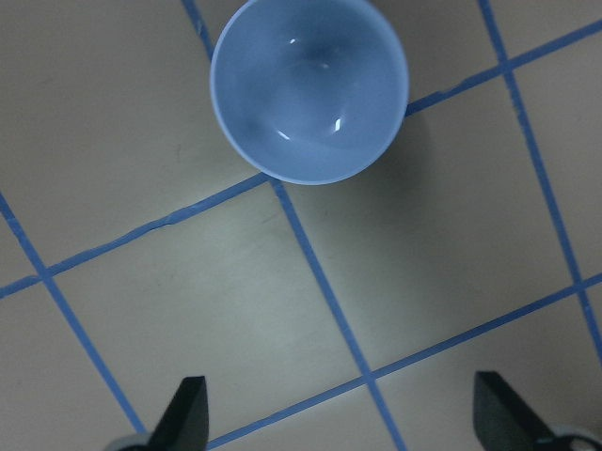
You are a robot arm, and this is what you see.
**Question:** Do you think the spot at pixel <294, 378> or the spot at pixel <220, 88> is closer to the camera? Tell me briefly.
**Answer:** Pretty sure it's the spot at pixel <220, 88>.

**Question:** For this image, determine the depth of the spot at pixel <75, 234>. Tell me briefly.
**Answer:** Approximately 399 mm.

**Question:** The spot at pixel <582, 131> — depth? Tell me briefly.
**Answer:** 415 mm or so.

**Question:** Looking at this photo, what's the depth of the spot at pixel <228, 163>? Tell me briefly.
**Answer:** About 397 mm from the camera.

**Question:** Compute the depth of the spot at pixel <330, 69> in camera coordinates. Tell me briefly.
**Answer:** 380 mm from the camera.

**Question:** The spot at pixel <3, 377> is how far from the camera? Tell me briefly.
**Answer:** Estimated at 421 mm.

